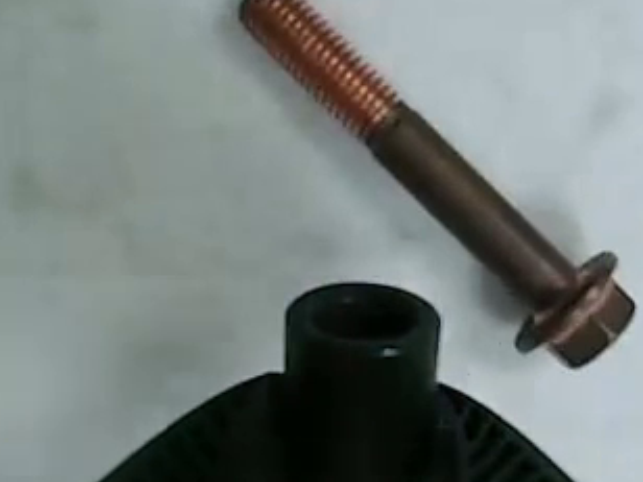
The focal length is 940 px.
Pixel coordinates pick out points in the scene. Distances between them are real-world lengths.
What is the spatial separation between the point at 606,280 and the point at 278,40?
2.35 inches

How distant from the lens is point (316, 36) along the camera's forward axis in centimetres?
14.0

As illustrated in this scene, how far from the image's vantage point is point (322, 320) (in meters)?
0.126

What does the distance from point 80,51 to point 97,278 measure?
0.035 metres

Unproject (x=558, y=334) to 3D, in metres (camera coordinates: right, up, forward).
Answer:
(0.034, -0.014, 0.134)

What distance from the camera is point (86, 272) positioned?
150 millimetres

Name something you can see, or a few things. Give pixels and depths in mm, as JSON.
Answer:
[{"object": "upright black sleeve", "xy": [358, 401], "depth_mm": 116}]

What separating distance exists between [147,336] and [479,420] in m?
0.056

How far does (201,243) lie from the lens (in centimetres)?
15.0

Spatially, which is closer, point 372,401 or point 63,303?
point 372,401

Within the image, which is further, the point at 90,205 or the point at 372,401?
the point at 90,205

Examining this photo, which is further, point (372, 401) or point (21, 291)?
point (21, 291)

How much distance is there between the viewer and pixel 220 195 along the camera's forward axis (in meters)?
0.149

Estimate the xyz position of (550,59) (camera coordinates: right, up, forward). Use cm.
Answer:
(3.6, 2.9, 14.7)

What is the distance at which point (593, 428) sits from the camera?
15.0 cm

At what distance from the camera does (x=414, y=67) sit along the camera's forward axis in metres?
0.148

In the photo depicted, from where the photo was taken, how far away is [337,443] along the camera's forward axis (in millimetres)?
119
